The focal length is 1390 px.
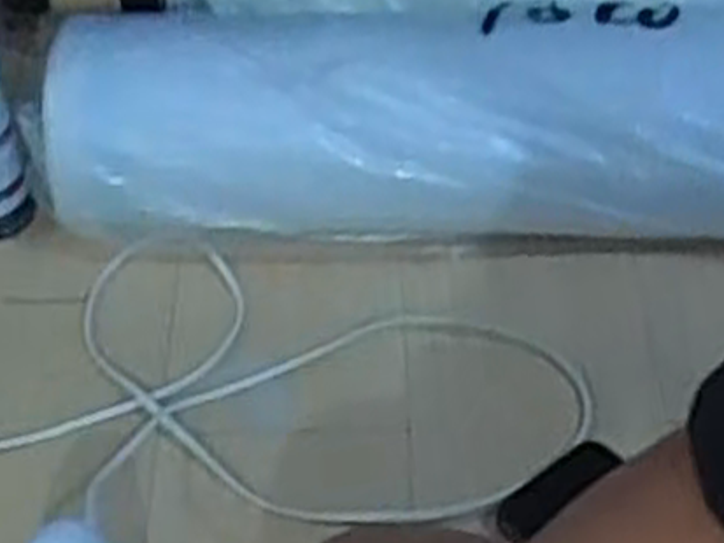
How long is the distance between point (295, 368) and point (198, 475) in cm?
9.4

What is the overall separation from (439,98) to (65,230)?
0.905 ft

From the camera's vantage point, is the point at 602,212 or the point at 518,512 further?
the point at 602,212

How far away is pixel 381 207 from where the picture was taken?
915 millimetres

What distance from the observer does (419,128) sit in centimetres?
86.8

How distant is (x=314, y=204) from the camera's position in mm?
914

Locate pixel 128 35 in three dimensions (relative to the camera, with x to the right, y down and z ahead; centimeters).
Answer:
(-15.5, -15.7, 91.4)

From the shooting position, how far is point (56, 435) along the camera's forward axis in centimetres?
83.7

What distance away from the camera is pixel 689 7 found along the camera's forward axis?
0.925m

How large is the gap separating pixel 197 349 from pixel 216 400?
67 mm

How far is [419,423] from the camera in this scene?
88.1cm

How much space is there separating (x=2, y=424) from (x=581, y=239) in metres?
0.389

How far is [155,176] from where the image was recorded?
0.906m

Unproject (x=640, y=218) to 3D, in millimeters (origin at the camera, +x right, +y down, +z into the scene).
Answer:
(179, -35, 914)

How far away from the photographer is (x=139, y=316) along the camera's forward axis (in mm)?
926

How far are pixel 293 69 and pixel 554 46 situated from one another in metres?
0.167

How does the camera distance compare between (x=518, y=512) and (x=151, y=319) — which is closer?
(x=518, y=512)

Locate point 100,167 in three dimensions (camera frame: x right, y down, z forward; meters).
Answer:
(-0.170, -0.068, 0.899)

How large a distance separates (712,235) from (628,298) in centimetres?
6.7

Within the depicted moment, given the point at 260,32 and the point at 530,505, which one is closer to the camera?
the point at 530,505

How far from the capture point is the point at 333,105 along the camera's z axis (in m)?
0.876
